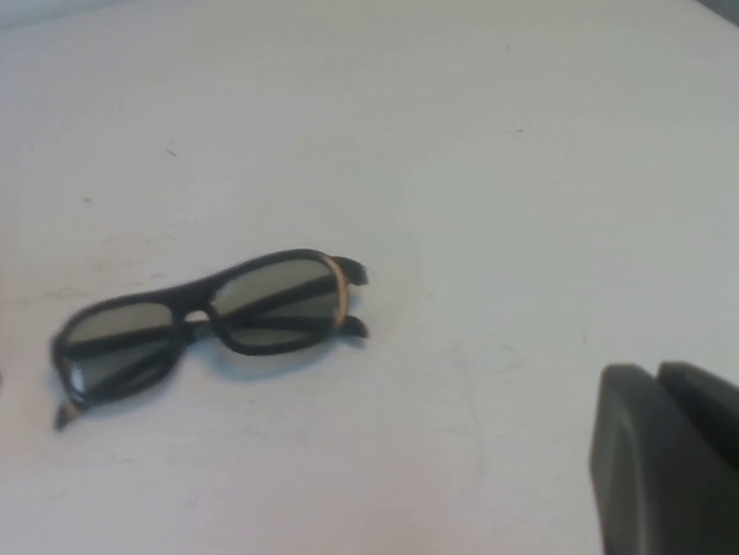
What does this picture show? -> A pair of dark-framed glasses with tinted lenses lies on a pale surface, with part of a dark gripper at the lower right.
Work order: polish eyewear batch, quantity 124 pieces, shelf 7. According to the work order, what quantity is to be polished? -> 124 pieces
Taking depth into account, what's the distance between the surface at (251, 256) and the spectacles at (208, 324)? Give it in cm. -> 5.2
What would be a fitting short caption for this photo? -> Tinted glasses with a black frame resting on a whitish surface.
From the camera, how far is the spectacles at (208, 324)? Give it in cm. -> 35.3
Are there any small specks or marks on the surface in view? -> Yes, a few small marks
